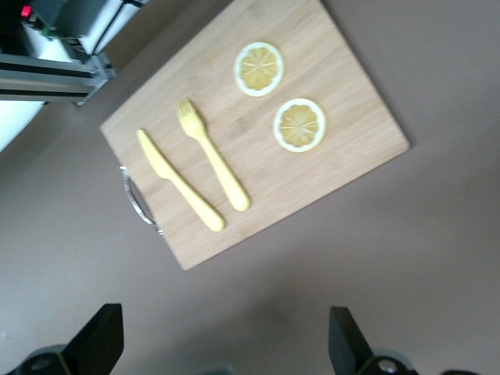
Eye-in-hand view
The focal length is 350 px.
Up/down (gripper camera) from the tool axis to the wooden cutting board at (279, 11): Up.
distance from camera to the wooden cutting board: 38.1 cm.
the wooden cutting board left/right from fingers: Right 4.3 cm.
